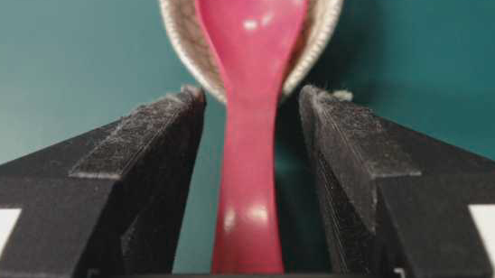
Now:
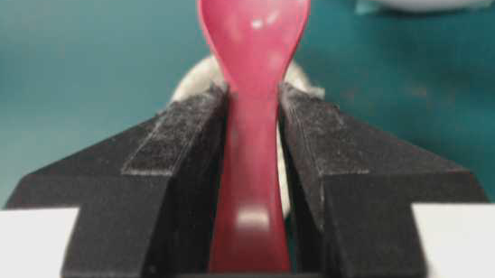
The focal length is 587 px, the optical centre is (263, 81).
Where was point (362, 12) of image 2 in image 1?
out of view
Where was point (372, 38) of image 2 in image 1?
out of view
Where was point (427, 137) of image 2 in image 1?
[476, 8]
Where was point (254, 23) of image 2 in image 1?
moved
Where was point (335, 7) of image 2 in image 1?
out of view
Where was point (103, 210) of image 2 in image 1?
on the gripper
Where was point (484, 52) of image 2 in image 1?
out of view
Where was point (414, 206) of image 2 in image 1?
on the gripper
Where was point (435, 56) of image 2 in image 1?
out of view
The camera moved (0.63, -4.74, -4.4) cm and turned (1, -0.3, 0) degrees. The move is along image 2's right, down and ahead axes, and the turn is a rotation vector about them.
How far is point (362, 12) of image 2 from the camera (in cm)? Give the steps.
Match in image 1: out of view, so can't triangulate
Depth by eye ≈ 29.8 cm
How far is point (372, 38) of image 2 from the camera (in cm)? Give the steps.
Match in image 1: out of view, so can't triangulate
Depth by eye ≈ 28.9 cm
